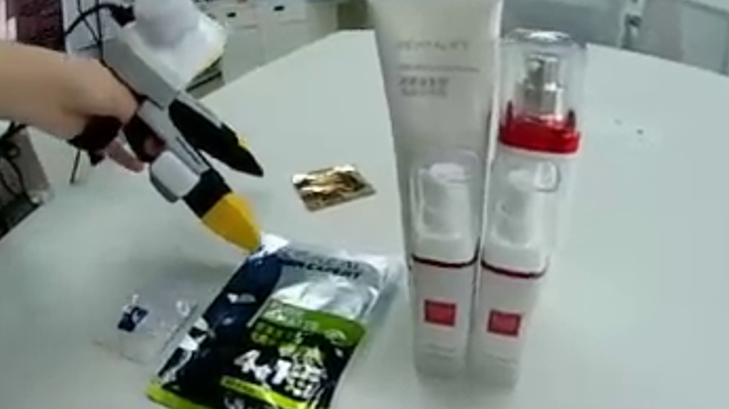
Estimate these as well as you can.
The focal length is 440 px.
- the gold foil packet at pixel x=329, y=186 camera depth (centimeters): 41.0
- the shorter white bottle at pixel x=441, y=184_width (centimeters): 2.7
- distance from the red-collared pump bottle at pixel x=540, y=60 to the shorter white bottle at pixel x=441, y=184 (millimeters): 72
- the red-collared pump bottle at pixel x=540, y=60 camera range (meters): 0.161
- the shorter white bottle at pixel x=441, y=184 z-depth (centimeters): 16.7
